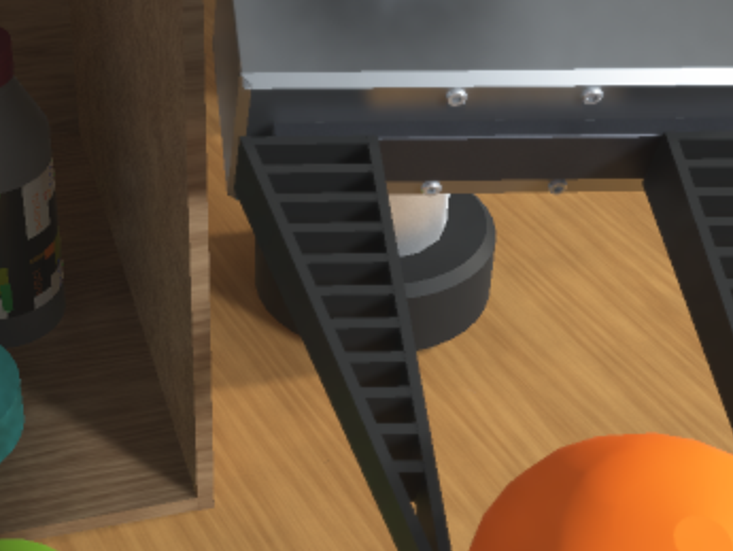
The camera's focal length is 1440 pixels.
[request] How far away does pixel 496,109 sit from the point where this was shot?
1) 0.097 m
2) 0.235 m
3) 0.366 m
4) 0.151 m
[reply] 3) 0.366 m
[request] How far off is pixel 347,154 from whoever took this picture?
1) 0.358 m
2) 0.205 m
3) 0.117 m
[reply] 1) 0.358 m
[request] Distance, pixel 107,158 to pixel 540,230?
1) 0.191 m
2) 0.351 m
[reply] 1) 0.191 m
